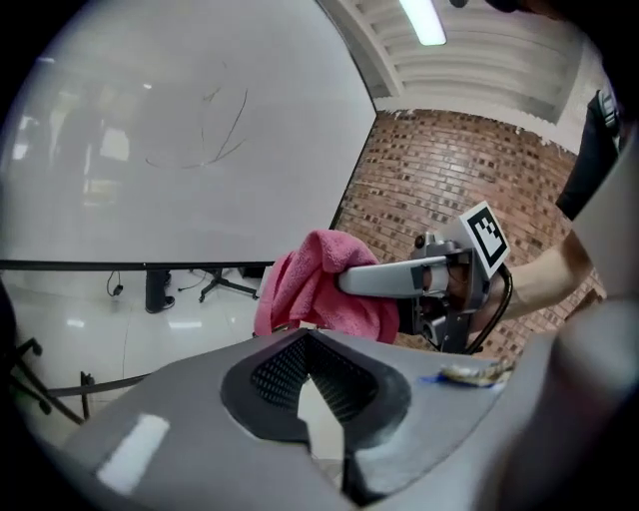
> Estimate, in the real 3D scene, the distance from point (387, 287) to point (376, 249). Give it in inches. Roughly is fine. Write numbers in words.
thirty-nine inches
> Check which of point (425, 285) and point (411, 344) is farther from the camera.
point (411, 344)
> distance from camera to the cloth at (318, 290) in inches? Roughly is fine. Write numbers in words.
five inches
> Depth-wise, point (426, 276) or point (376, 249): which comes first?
point (426, 276)
